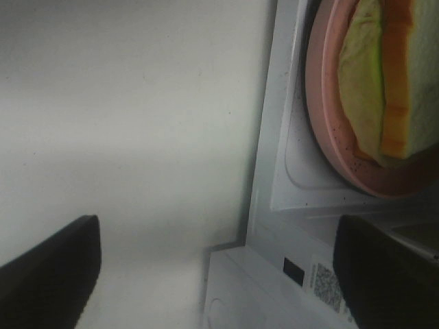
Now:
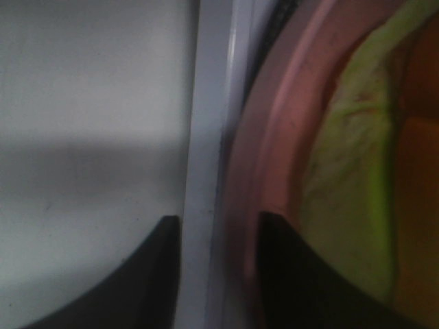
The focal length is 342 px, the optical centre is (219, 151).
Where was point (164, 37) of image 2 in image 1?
out of view
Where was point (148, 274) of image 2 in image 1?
on the gripper
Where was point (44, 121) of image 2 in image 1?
[201, 24]
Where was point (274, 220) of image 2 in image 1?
on the gripper
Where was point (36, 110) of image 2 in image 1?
[198, 17]
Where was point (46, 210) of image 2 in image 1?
[198, 72]
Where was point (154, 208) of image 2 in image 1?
[247, 83]
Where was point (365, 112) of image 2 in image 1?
[370, 19]
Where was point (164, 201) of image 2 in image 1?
[253, 80]
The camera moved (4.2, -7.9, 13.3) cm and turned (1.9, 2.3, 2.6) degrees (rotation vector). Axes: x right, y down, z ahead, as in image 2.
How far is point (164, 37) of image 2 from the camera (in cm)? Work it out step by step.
Same point in image 1: out of view, so can't triangulate
Depth by eye ≈ 15.9 cm
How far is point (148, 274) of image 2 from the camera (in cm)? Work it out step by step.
Same point in image 1: it moves with the camera, so can't triangulate
Depth by eye ≈ 7.9 cm
